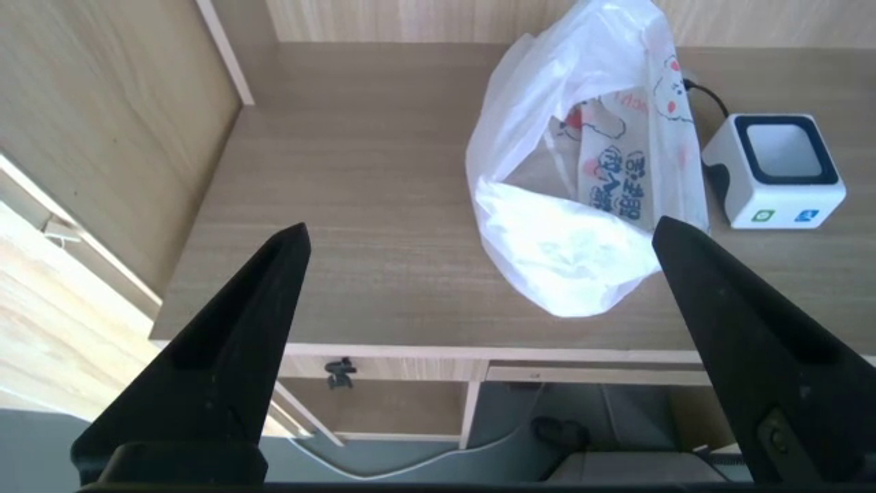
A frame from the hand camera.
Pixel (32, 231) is 0.108 metres above the tabletop.
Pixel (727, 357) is 0.292 metres above the tabletop.
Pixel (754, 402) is 0.296 metres above the tabletop.
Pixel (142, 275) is 0.000 metres above the tabletop.
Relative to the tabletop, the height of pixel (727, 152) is 0.046 metres.
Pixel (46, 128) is 0.157 metres above the tabletop.
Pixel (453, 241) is 0.000 metres above the tabletop.
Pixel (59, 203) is 0.114 metres above the tabletop.
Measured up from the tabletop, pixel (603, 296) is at 0.054 metres.
